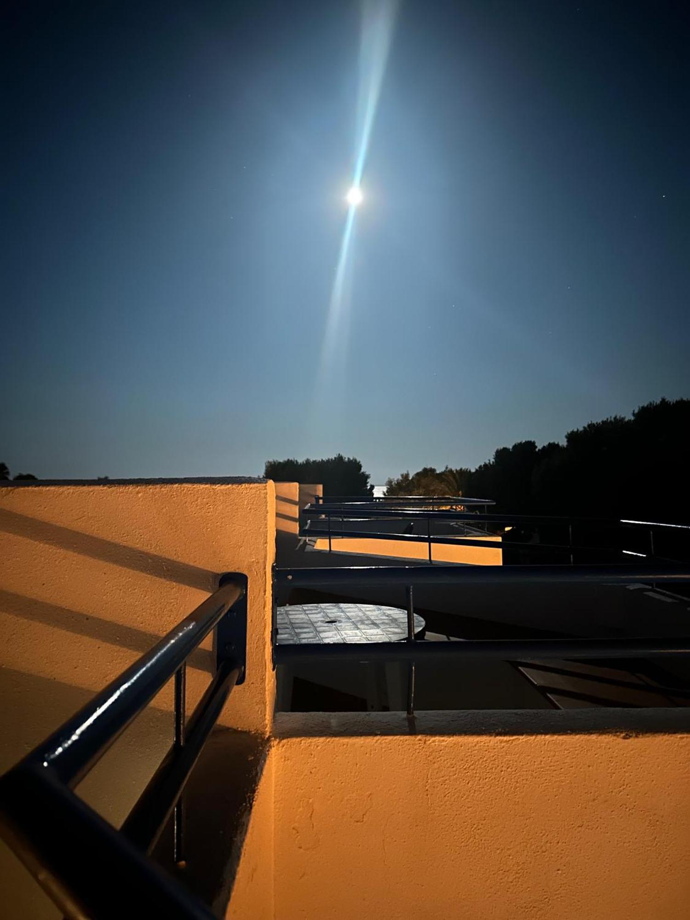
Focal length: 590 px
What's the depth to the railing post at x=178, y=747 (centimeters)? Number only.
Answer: 87.1
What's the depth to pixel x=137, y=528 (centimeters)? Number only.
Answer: 108.1
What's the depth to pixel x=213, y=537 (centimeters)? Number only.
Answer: 108.0
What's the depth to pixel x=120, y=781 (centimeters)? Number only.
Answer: 108.1
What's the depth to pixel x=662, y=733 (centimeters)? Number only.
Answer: 109.5
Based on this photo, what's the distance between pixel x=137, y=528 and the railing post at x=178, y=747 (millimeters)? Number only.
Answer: 388
